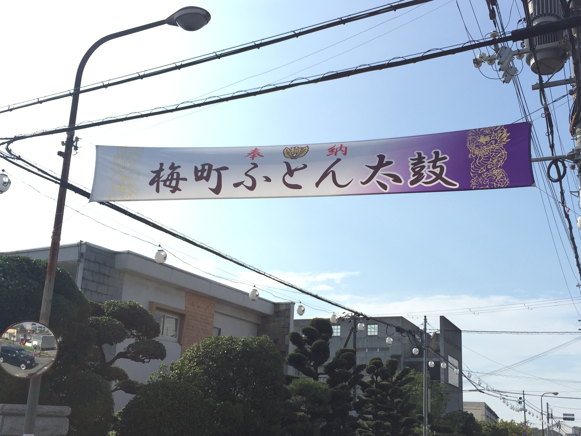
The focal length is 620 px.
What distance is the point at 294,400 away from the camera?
76.7ft

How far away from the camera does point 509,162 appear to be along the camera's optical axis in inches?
366

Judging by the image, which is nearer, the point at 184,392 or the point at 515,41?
the point at 515,41

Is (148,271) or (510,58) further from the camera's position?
(148,271)

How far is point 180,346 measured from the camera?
24142 mm

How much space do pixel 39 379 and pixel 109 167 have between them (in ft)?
13.1

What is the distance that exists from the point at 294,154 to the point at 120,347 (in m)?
13.7

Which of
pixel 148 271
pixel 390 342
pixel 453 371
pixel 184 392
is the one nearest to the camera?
pixel 184 392

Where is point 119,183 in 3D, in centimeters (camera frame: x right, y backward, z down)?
(-314, -1175, -63)

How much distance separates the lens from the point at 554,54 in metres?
9.85

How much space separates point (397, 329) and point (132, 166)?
65.7 feet

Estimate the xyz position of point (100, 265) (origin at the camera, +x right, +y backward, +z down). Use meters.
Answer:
(-6.41, -21.44, 1.64)

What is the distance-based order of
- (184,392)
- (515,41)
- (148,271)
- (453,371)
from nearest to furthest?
(515,41)
(184,392)
(148,271)
(453,371)

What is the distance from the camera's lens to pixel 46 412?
10628 millimetres

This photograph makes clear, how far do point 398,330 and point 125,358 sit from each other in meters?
14.7

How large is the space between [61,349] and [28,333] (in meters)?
2.37

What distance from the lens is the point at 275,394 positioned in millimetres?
18227

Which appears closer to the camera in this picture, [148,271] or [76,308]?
[76,308]

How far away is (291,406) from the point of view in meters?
21.4

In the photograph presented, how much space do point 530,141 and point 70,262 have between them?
54.1 feet

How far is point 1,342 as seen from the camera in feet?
32.7

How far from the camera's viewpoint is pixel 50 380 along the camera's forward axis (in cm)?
1205

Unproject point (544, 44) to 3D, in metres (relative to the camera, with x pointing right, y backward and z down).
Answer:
(4.06, -9.90, -2.77)
